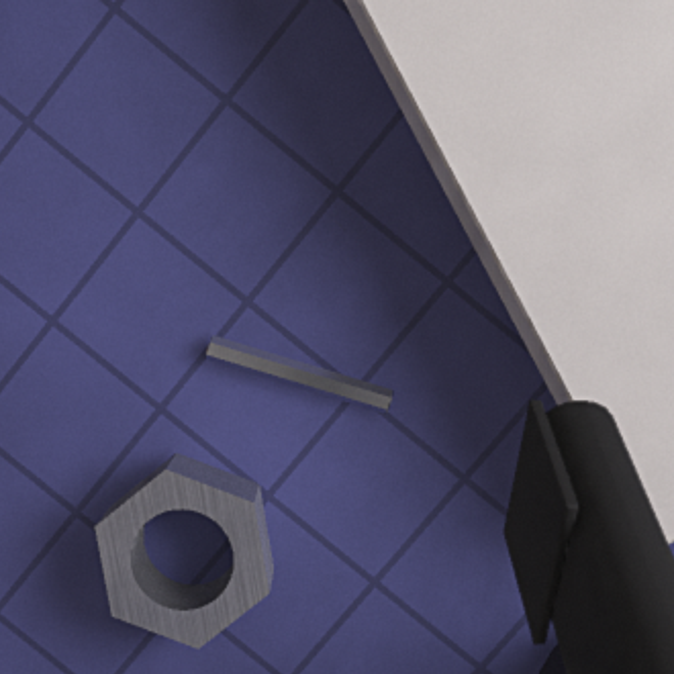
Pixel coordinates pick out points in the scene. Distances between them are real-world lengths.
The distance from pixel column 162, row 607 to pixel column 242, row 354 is 0.064 m.
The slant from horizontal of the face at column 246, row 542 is 0°.
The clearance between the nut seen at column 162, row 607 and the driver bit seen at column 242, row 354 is 0.025 m.
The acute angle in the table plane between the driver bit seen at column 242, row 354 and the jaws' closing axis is 14°.
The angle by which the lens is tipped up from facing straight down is 6°.
